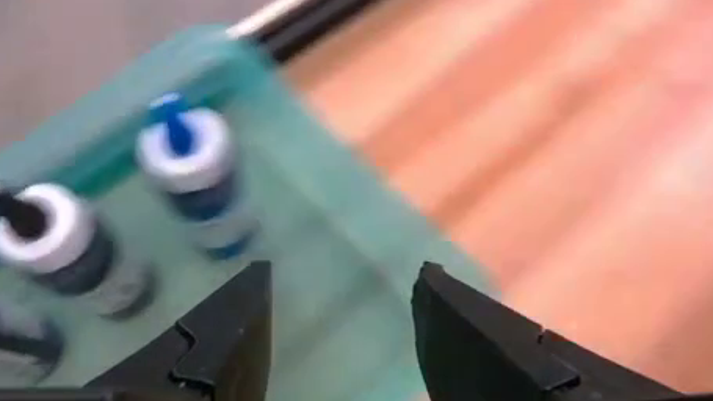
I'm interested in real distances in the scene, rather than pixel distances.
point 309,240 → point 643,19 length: 26.1 cm
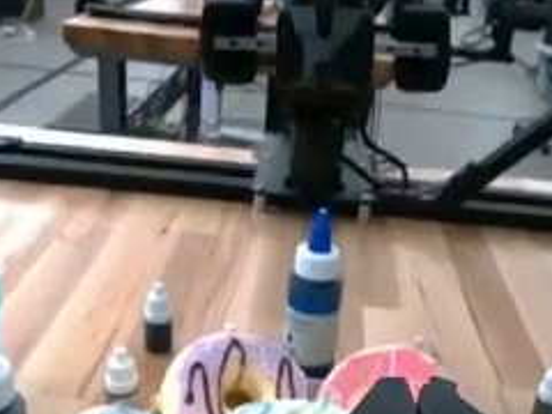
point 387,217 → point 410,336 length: 27.6 cm
